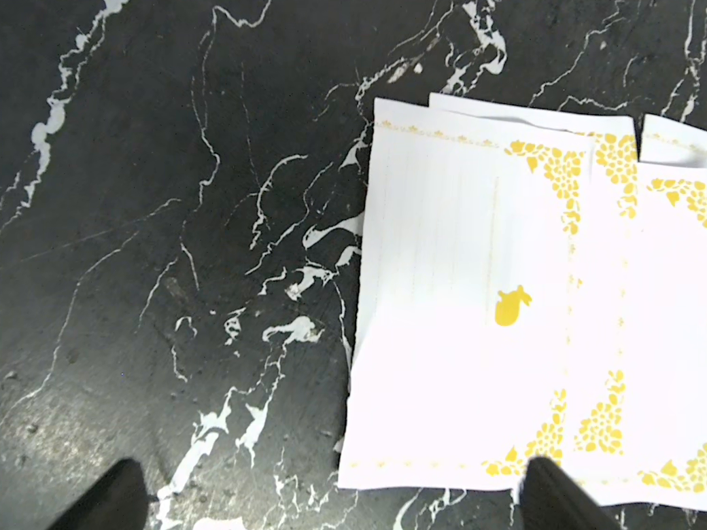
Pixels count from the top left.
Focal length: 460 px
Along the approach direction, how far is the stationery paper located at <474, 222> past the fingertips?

~108 millimetres

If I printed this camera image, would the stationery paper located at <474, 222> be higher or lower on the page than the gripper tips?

higher

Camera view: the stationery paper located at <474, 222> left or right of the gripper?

right

